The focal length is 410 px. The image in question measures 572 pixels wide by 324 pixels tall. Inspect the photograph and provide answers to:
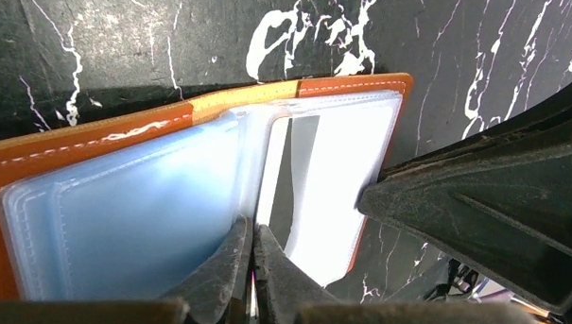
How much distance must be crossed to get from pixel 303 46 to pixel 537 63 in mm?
204

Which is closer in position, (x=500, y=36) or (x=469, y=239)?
(x=469, y=239)

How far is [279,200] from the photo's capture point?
0.480 ft

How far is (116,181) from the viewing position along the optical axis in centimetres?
9.4

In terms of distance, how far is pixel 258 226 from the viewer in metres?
0.137

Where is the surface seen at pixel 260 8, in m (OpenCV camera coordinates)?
(-0.007, -0.042, 0.113)

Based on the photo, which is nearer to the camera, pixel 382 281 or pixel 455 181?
pixel 455 181

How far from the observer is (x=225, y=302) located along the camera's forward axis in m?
0.075

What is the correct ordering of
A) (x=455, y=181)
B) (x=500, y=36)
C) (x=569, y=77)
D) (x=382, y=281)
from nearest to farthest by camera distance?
(x=455, y=181)
(x=500, y=36)
(x=382, y=281)
(x=569, y=77)

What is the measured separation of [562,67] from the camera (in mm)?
300

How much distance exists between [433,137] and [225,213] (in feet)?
0.443

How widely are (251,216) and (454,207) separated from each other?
0.259ft

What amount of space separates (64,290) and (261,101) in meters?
0.074

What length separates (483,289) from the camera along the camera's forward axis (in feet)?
1.284

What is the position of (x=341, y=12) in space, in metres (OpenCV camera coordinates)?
(0.018, -0.048, 0.134)

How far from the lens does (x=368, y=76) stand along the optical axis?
15.5cm

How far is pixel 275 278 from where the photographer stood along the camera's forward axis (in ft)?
0.296

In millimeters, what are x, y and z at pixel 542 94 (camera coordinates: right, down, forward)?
(180, -47, 301)

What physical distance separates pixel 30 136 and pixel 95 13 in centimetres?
2.9

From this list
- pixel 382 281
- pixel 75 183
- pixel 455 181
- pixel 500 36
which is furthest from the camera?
pixel 382 281

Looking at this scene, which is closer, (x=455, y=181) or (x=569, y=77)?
(x=455, y=181)

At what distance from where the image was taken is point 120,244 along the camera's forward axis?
0.330 ft

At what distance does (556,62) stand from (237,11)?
0.266 meters
